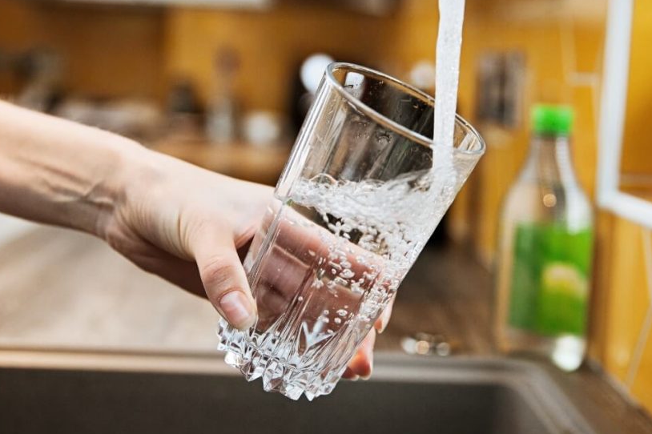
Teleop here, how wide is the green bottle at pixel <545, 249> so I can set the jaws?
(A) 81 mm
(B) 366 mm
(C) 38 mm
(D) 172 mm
A
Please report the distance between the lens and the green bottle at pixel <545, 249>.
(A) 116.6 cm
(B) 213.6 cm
A
